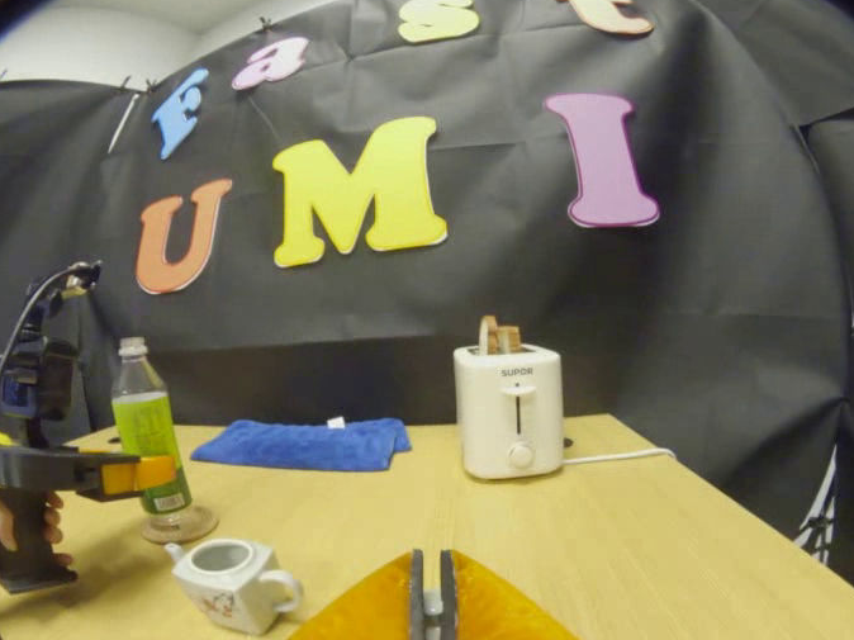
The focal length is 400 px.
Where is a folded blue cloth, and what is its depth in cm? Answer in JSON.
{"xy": [302, 442], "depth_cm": 62.1}
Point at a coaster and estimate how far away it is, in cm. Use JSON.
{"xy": [181, 527], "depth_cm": 33.2}
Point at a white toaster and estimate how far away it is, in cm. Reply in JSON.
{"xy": [509, 409], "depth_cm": 45.7}
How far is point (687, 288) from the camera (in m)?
0.57
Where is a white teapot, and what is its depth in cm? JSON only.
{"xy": [232, 583], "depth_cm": 18.4}
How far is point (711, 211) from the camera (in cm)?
51.7
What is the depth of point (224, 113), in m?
0.74
